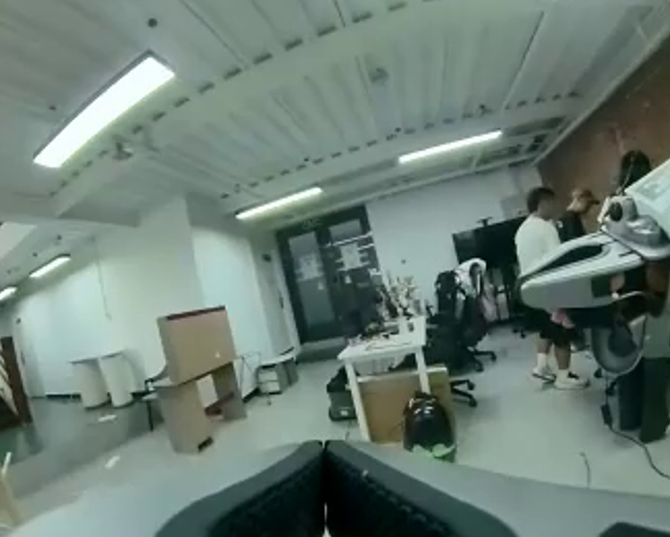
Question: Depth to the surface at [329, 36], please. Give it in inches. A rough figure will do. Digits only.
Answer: 72

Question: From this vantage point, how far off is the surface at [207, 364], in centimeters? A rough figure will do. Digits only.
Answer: 280

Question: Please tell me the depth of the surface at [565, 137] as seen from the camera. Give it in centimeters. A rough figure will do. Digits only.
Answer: 358

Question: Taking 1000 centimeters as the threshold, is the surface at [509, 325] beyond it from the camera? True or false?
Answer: False

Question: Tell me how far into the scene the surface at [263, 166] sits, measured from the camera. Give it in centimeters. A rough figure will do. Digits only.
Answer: 370

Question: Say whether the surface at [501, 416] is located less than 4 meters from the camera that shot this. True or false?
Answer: True

